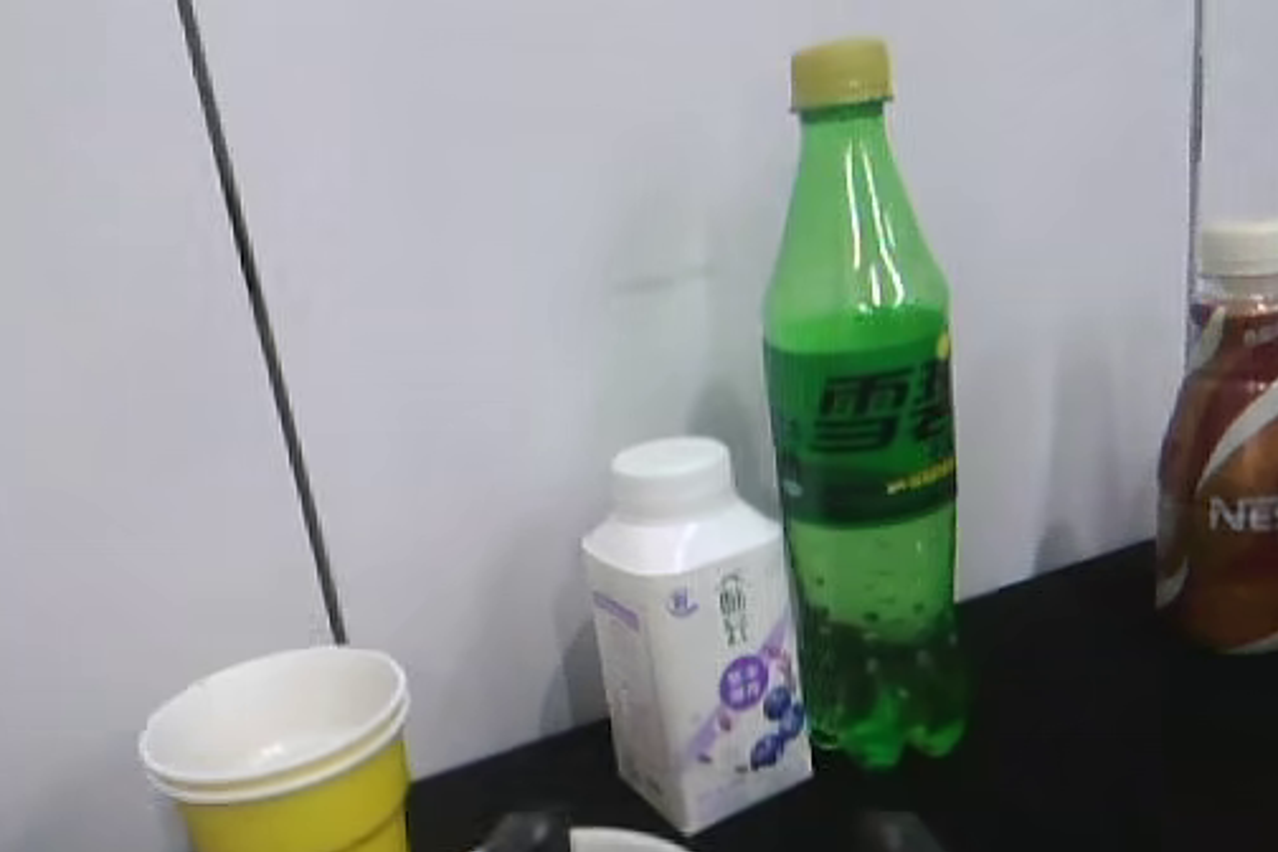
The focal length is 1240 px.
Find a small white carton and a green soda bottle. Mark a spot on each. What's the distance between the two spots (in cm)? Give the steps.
Small white carton: at (701, 637), depth ≈ 39.0 cm
Green soda bottle: at (865, 432), depth ≈ 38.5 cm
Difference across the image ≈ 8.1 cm
Depth difference = 39.0 − 38.5 = 0.5 cm
Distance = √(difference across the image² + depth difference²) = √(8.1² + 0.5²) = 8.1 cm
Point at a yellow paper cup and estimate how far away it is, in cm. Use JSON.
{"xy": [290, 817], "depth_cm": 32.2}
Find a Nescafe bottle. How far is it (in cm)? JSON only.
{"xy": [1233, 445], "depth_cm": 45.2}
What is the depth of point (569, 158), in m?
0.418
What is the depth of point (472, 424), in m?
0.427
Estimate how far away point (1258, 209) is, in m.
0.568
